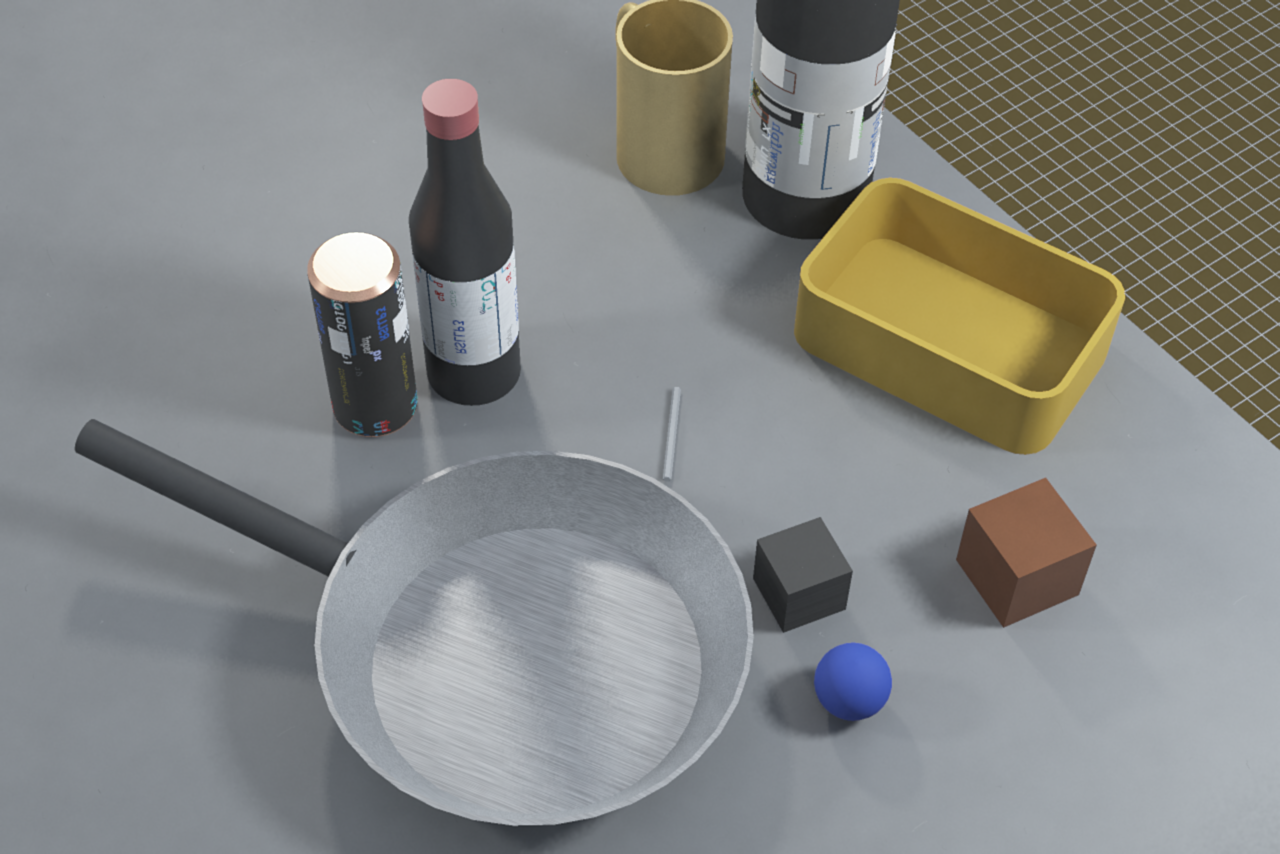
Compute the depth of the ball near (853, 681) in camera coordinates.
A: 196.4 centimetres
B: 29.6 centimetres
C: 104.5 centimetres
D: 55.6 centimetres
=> C
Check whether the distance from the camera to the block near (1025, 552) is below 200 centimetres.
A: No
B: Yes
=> B
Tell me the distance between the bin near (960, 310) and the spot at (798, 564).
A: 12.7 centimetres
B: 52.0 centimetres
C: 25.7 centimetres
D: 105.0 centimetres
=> C
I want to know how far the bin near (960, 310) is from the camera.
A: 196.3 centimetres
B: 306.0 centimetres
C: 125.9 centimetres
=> C
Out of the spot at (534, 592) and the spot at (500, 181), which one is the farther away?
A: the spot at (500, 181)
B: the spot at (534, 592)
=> A
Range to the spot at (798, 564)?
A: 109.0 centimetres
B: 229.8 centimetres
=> A
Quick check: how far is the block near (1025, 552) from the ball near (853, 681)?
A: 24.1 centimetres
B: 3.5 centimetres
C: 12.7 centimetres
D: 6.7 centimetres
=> C
